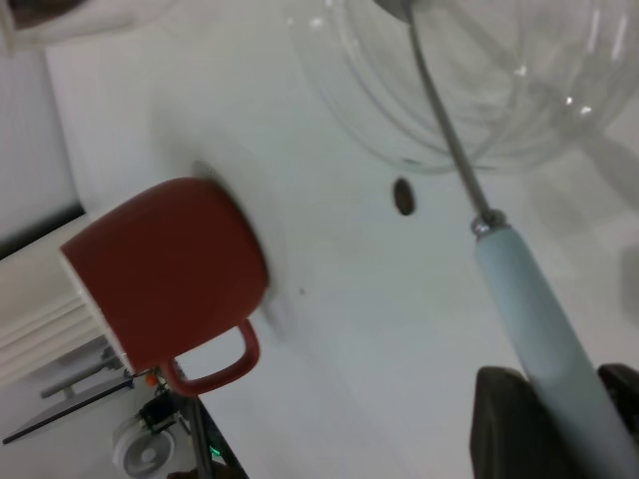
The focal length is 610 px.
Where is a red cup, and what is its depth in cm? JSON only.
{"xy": [164, 269], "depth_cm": 30.7}
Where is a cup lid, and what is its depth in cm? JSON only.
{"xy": [498, 90], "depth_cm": 14.3}
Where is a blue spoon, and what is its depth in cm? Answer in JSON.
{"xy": [539, 318], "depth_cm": 10.4}
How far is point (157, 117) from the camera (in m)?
0.376
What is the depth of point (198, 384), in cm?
36.0
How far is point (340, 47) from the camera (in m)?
0.185
